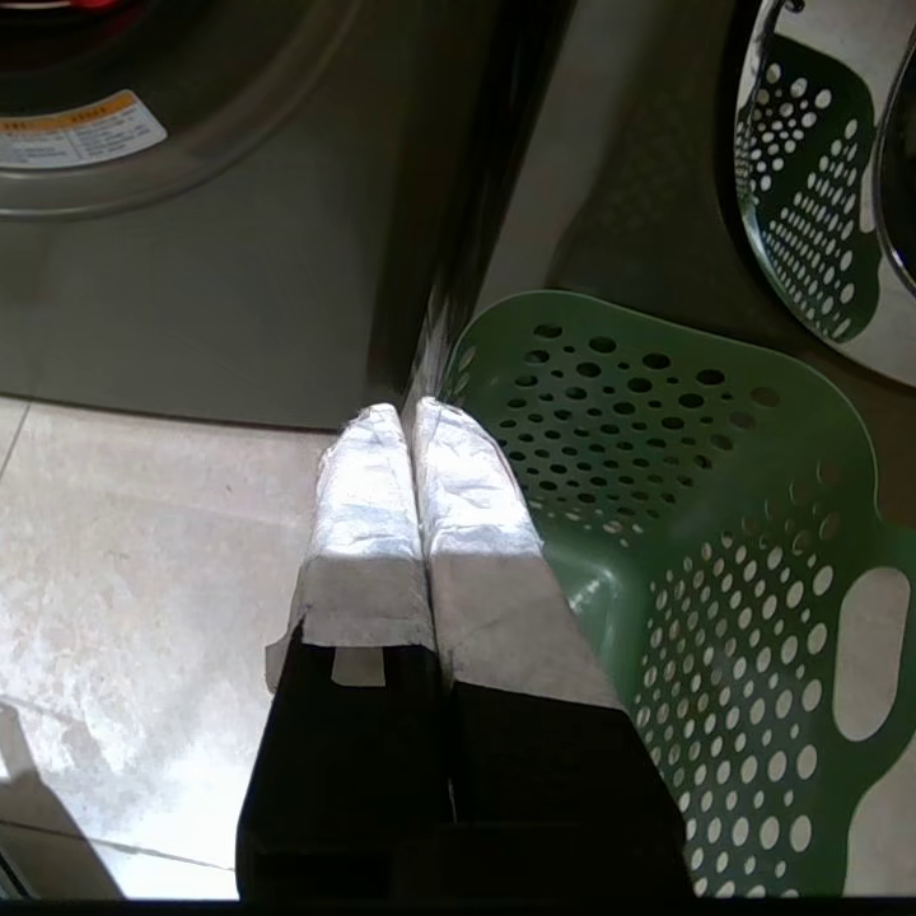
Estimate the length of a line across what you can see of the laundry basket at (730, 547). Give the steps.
True span: about 32.5 cm
Edge pixels: (606, 303), (859, 798)
Span in pixels = sqrt((859 - 606)^2 + (798 - 303)^2) = 556 px
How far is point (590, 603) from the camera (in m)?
0.79
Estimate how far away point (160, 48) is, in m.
0.51
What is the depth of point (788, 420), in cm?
57.5
